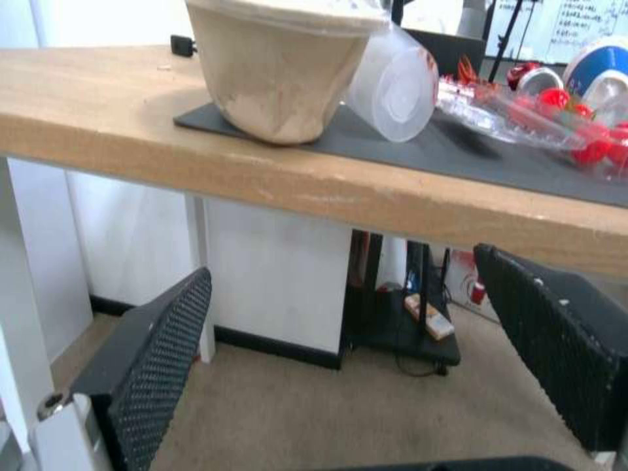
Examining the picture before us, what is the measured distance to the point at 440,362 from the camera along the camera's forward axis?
41.90 inches

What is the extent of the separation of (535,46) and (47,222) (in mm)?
2762

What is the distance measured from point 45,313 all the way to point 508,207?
1.18 m

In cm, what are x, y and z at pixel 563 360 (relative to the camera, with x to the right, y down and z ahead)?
(5.9, 2.1, 7.6)

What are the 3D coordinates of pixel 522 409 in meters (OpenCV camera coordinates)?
(0.669, 0.402, 1.027)

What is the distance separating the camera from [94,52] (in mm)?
486

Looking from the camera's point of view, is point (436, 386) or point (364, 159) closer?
point (364, 159)

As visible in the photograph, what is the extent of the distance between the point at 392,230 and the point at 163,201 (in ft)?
3.00

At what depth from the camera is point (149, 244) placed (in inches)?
39.52

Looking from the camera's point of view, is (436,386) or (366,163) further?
(436,386)

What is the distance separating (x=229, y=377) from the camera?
0.99 metres

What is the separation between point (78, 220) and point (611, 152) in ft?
4.08

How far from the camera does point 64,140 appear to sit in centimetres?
20.0

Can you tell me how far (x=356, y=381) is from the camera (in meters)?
1.03

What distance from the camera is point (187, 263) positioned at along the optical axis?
1011 mm

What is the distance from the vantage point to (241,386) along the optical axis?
972mm

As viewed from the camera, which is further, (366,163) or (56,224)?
(56,224)

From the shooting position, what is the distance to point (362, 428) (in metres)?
0.92

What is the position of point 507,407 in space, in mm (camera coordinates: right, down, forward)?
(619, 396, 1025)

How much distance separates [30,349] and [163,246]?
59.0 cm

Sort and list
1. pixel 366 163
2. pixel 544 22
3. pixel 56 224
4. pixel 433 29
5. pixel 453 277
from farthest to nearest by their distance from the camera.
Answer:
1. pixel 544 22
2. pixel 453 277
3. pixel 56 224
4. pixel 433 29
5. pixel 366 163

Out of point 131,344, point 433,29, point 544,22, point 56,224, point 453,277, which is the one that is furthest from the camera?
point 544,22

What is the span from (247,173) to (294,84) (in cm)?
4.6
